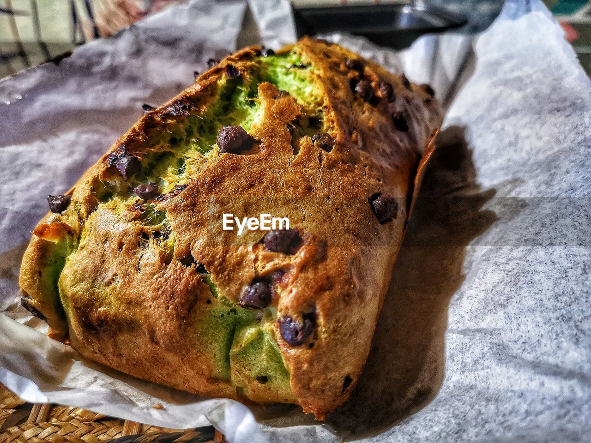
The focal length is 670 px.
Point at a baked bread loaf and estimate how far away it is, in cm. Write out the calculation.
Pixel: (250, 280)
Opposite edges: (75, 348), (430, 88)
Size in the image = √((430 - 75)² + (348 - 88)²) = 440 px
Physical size ≈ 15.3 cm
Distance = focal length · physical size / size in the image = 670 · 15.3 / 440 = 23.3 cm
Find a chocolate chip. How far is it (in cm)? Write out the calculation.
Pixel: (282, 241)
Opposite edges: (262, 240), (301, 242)
Size in the image = √((301 - 262)² + (242 - 240)²) = 39 px
Physical size ≈ 1.3 cm
Distance = focal length · physical size / size in the image = 670 · 1.3 / 39 = 22.3 cm
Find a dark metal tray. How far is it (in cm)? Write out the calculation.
Pixel: (377, 22)
Opposite edges: (295, 19), (465, 23)
Size in the image = √((465 - 295)² + (23 - 19)²) = 170 px
Physical size ≈ 10.1 cm
Distance = focal length · physical size / size in the image = 670 · 10.1 / 170 = 39.8 cm
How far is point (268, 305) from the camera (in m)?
0.219
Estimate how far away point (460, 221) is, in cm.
28.5
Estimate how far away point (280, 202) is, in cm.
22.8
